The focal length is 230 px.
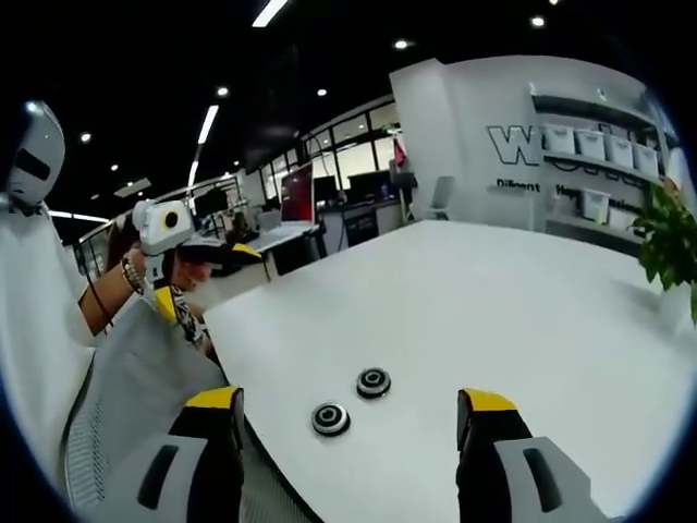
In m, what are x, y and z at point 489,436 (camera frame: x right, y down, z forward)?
(0.054, 0.062, 0.062)

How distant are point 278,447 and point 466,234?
3.132 ft

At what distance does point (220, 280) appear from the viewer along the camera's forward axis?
3.241m

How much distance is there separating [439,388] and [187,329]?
748mm

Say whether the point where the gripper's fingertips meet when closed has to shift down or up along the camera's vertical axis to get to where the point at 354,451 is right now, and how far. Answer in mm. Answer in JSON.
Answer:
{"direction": "down", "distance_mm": 123}

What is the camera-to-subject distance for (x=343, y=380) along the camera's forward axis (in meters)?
0.298

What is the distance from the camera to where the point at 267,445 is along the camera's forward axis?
0.208m

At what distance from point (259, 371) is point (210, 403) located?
0.283 m

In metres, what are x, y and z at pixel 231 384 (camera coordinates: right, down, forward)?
(-0.193, 0.170, 0.307)

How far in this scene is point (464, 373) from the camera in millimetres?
268

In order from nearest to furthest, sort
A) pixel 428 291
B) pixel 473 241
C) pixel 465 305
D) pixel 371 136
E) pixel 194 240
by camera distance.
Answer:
pixel 194 240, pixel 465 305, pixel 428 291, pixel 473 241, pixel 371 136

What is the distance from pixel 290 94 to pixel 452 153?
2.502 metres

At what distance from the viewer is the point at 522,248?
0.638m

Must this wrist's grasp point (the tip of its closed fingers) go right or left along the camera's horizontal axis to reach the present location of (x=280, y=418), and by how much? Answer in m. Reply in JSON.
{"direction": "left", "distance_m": 0.095}

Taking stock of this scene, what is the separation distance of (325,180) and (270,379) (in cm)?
280.5

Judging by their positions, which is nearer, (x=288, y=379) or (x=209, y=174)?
(x=288, y=379)

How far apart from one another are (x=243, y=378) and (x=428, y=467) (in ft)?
0.975

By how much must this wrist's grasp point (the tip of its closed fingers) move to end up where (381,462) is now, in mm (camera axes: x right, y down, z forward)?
(27, 126, 53)

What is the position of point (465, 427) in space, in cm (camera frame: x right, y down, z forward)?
(5.2, 6.7, 7.9)

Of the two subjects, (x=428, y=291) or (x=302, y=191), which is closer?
(x=428, y=291)

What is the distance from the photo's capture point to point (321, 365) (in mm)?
334

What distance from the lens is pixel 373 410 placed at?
24.6 cm

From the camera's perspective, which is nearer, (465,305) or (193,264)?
(193,264)

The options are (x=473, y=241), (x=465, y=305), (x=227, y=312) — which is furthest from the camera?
(x=473, y=241)

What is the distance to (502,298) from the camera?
1.346ft

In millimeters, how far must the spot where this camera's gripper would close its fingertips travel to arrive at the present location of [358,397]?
169

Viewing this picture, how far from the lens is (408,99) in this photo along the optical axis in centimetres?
196.8
